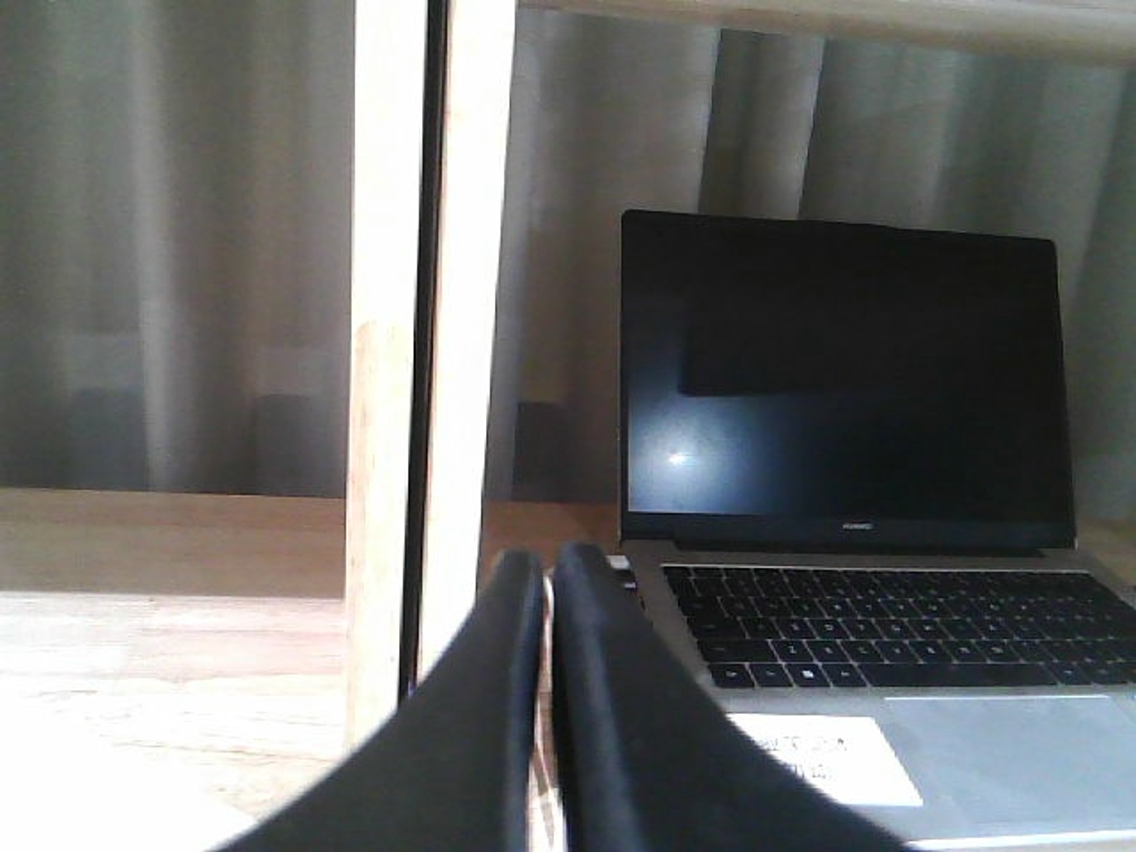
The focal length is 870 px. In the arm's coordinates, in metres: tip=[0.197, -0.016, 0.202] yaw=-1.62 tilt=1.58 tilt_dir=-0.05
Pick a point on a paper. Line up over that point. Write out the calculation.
Paper: pixel (842, 753)
Where the gripper would land: (548, 604)
Gap right in the image: about 0.145 m
Gap up in the image: about 0.192 m (measured parallel to the ground, though from here the point appears below the landing spot)
Image right, in the arm's axes = (cos(yaw), sin(yaw)) = (cos(-1.62), sin(-1.62)) = (-0.049, -0.999)
Image up, in the arm's axes = (-sin(yaw), cos(yaw)) = (0.999, -0.049)
Move = gap right * image right + gap up * image up = 0.145 * (-0.049, -0.999) + 0.192 * (0.999, -0.049) = (0.185, -0.154) m
New position = tip + move = (0.197, -0.016) + (0.185, -0.154) = (0.382, -0.170) m
Length of the move = sqrt(0.185^2 + (-0.154)^2) = 0.241 m
Already lined up (within 0.02 m)? 0.241 >= 0.02, so no
